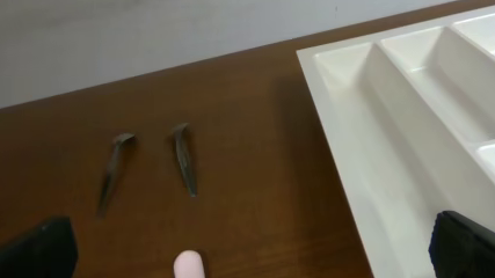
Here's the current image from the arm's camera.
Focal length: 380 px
Input: How far past the fingertips, in the pointing direction, is the slim metal utensil at pixel (x=119, y=140)?
Output: 32.4cm
Input: Could you tell me how far to the left or right the slim metal utensil at pixel (x=119, y=140) is from the fingers?
Output: Left: 16.9cm
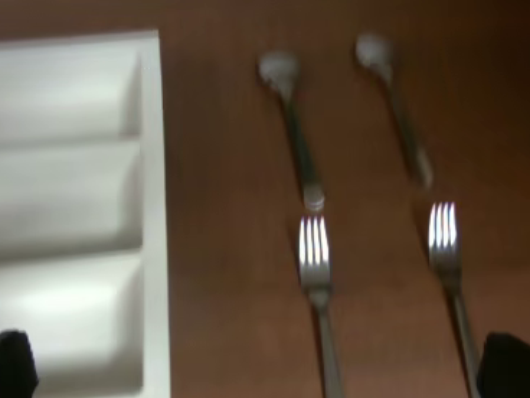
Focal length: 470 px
Input: How far past the fingertips, in the pointing direction, is the slim metal utensil at pixel (x=278, y=67)?
Output: 41.5cm
Input: Could you tell me how far to the left or right the slim metal utensil at pixel (x=278, y=67) is from the fingers?
Output: Right: 2.6cm
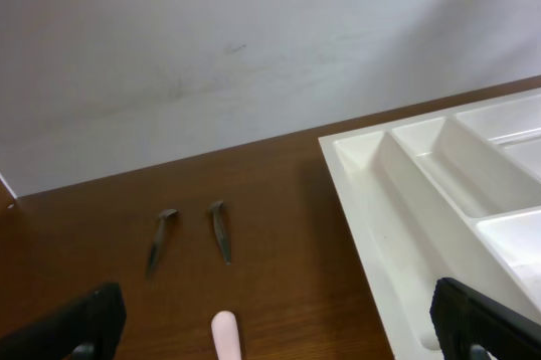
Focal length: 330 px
Input: How far past the fingertips, in the pointing direction, is the slim metal utensil at pixel (x=217, y=222)?
Output: 28.8cm
Input: Could you tell me how far to the left or right the slim metal utensil at pixel (x=217, y=222) is from the fingers?
Output: Left: 8.2cm
